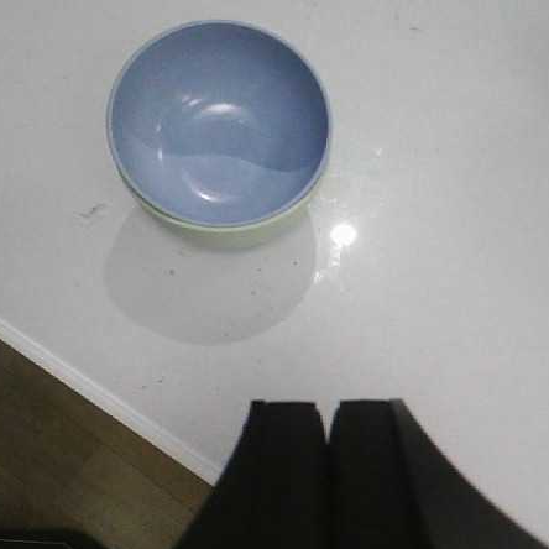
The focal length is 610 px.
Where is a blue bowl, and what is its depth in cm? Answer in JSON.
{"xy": [219, 126], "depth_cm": 42.2}
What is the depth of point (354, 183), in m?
0.451
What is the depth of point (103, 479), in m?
1.040
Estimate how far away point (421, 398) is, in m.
0.378
